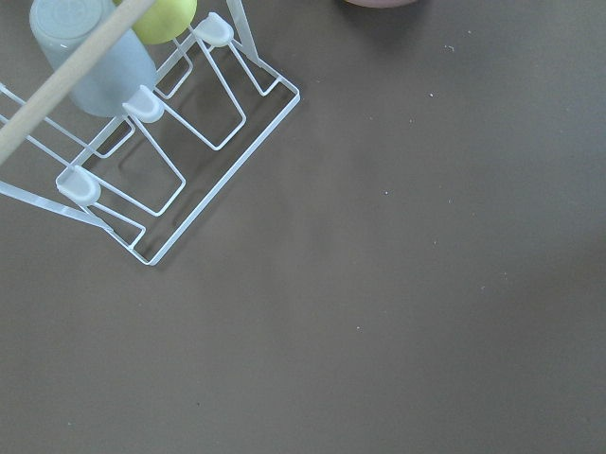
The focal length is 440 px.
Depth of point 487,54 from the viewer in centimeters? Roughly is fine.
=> 43 cm.
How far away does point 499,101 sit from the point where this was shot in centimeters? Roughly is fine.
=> 42 cm.
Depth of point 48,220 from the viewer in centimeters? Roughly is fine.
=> 42 cm.
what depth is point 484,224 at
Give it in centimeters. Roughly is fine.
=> 41 cm.
